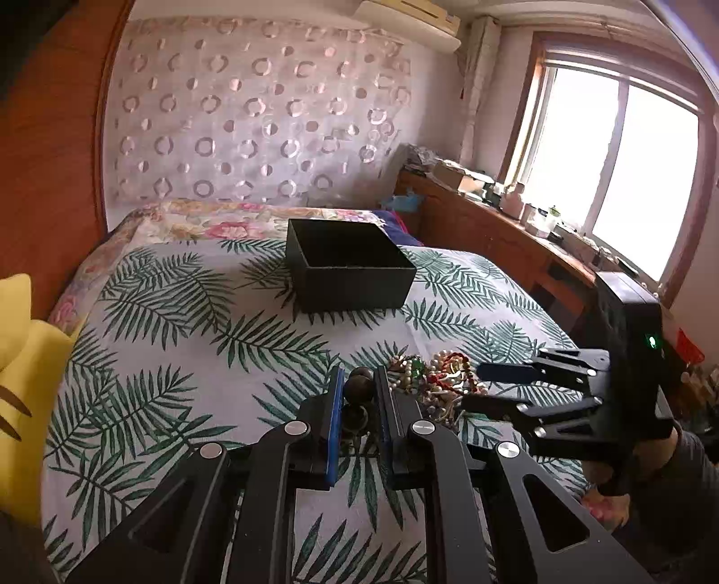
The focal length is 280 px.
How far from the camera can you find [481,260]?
545 millimetres

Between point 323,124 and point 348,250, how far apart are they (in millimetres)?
1848

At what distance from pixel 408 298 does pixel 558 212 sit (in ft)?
5.214

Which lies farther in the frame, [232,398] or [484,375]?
[484,375]

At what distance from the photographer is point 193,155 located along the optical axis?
1.474m

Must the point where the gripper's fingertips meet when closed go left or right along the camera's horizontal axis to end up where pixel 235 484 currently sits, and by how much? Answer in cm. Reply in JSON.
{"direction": "left", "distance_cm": 3.5}

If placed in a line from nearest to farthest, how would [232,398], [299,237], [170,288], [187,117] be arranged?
[232,398]
[170,288]
[299,237]
[187,117]

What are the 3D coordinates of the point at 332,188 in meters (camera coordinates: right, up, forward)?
(-0.210, 0.933, 2.048)

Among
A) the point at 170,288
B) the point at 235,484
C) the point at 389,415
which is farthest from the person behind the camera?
the point at 170,288

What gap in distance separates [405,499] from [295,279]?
0.799 feet

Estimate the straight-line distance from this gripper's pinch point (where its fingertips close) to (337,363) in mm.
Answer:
116

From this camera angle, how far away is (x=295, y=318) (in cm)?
27.9

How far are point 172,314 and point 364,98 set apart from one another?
2.139 meters

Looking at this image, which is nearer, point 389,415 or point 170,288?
point 389,415

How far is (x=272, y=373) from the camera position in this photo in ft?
0.715

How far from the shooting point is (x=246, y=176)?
5.723 ft

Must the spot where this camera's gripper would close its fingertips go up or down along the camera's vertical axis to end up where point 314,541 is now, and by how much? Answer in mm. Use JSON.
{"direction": "down", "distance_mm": 107}

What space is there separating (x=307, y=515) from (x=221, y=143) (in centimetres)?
209.6

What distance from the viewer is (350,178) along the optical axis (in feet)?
6.698

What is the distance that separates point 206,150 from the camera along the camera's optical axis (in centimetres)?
149.7

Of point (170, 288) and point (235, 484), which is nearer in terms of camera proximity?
point (235, 484)

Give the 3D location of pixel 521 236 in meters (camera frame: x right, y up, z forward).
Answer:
(0.866, 0.370, 1.263)

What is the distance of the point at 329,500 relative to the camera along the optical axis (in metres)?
0.146

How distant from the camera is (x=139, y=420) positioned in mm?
144

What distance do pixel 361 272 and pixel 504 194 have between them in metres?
1.746

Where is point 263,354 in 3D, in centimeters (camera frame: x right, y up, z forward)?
(-8.5, -4.2, 23.2)

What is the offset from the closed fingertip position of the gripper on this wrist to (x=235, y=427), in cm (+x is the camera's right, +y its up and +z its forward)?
(-8.8, -5.2, 3.9)
